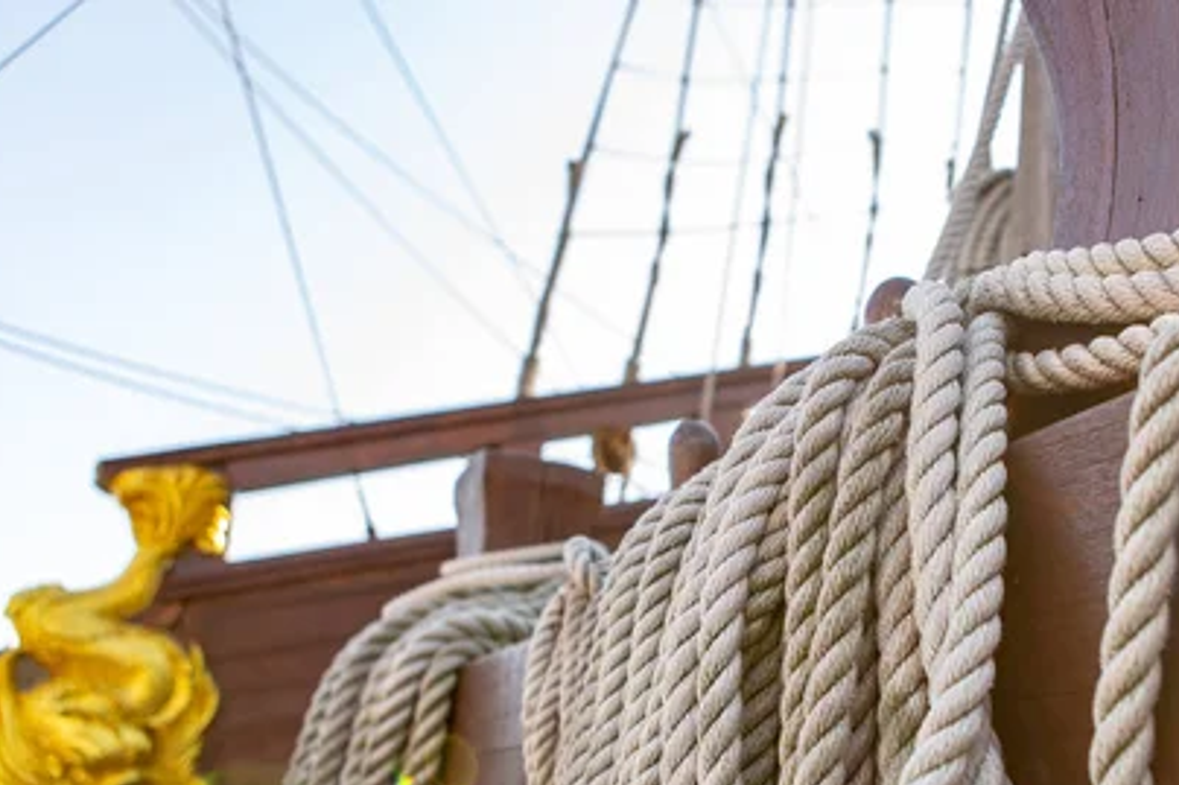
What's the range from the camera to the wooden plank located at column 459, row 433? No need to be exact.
Approx. 3.4 m.

